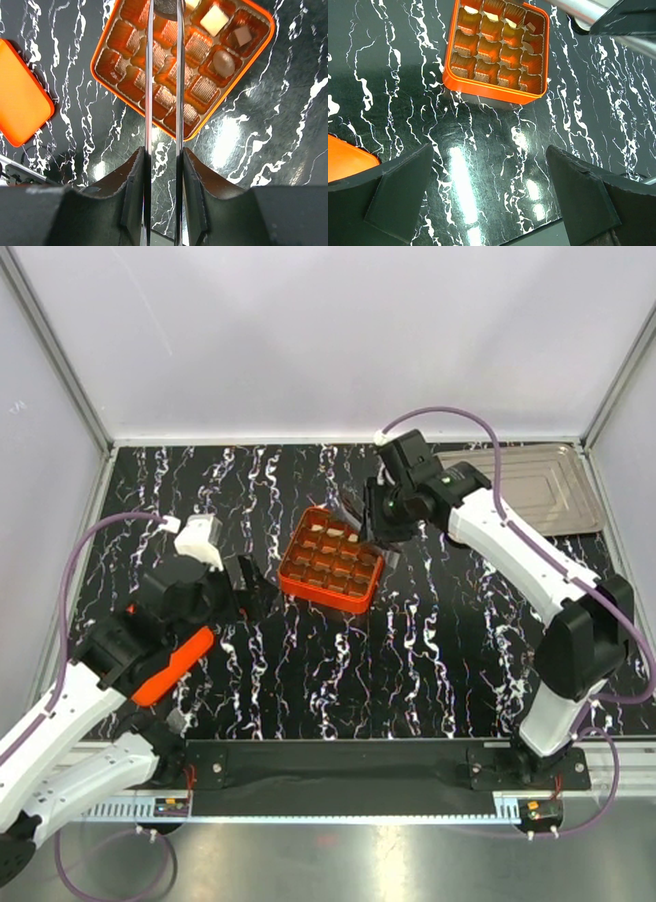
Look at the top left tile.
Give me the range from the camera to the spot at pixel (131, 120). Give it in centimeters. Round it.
around 36 centimeters
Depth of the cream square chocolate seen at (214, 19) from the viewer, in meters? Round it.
around 0.25 meters
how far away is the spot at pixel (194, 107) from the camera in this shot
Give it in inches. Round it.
around 12 inches
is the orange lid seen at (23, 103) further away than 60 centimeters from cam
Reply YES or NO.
NO
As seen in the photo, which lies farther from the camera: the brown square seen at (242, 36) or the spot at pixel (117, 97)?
the spot at pixel (117, 97)
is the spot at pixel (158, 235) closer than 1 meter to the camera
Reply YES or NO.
YES
